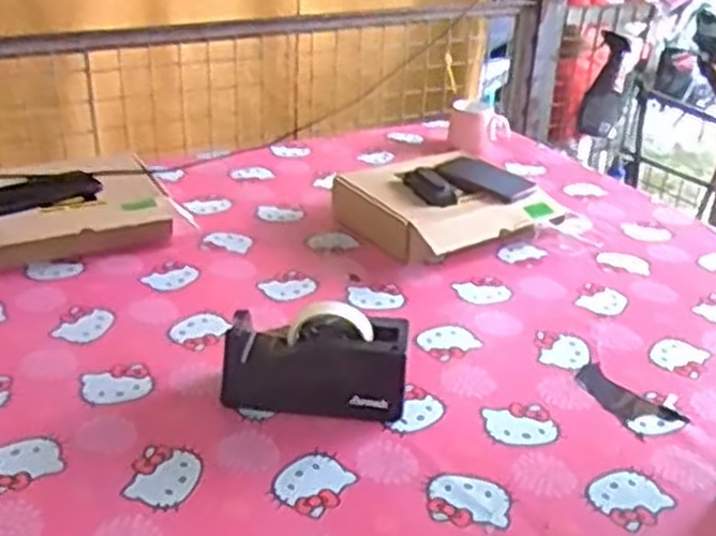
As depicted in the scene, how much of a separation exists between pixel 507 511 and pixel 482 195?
617mm

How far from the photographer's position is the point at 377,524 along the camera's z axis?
0.800 m

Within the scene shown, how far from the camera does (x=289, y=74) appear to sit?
177.5 cm

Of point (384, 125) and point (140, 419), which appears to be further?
point (384, 125)

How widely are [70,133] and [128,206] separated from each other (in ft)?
1.322

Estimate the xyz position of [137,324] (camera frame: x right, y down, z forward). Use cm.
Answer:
(-27.8, 7.1, 109.5)

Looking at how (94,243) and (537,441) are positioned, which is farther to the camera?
(94,243)

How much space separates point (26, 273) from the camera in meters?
1.224

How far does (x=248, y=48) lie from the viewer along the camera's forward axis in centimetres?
169.5

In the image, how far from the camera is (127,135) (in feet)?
5.409

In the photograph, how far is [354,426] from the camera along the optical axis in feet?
3.056

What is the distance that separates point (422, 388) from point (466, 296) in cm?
25.0

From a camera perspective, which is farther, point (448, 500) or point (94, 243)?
point (94, 243)

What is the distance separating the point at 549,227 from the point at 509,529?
66.2 cm

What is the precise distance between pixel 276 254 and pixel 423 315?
10.50 inches

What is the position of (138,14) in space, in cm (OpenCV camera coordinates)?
(-47.5, -55.1, 188.7)

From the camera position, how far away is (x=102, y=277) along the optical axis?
1.235m

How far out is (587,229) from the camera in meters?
1.405

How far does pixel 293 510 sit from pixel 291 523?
0.053ft

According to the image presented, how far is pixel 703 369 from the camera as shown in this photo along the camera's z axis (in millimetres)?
1055

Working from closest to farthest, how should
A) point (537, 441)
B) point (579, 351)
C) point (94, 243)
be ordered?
point (537, 441) < point (579, 351) < point (94, 243)

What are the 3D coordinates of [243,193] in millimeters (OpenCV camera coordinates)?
(-200, -131, 1513)

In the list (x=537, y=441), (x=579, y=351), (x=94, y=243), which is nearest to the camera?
(x=537, y=441)
